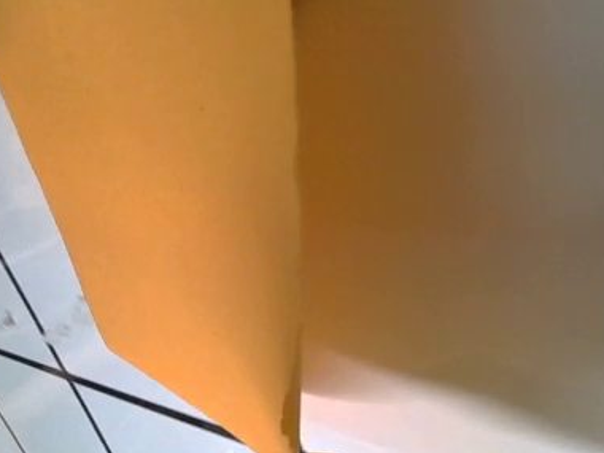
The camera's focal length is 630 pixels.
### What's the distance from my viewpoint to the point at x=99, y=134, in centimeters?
10.9 centimeters.

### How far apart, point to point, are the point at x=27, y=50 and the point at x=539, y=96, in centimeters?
8.9 centimeters.

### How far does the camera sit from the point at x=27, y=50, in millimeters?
113 millimeters.

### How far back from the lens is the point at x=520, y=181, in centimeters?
7.3 centimeters.

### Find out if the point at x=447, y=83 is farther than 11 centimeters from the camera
No.

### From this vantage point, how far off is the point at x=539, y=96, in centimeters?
6.7 centimeters.

